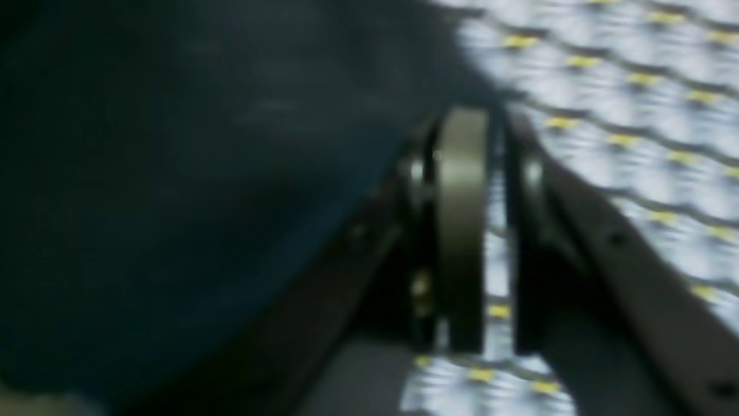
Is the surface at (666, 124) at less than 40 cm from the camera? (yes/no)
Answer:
yes
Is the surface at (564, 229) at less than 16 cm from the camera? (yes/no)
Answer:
yes
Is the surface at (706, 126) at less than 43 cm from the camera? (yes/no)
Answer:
yes
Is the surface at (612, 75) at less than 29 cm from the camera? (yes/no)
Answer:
yes
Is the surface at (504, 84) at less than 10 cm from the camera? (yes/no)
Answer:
no
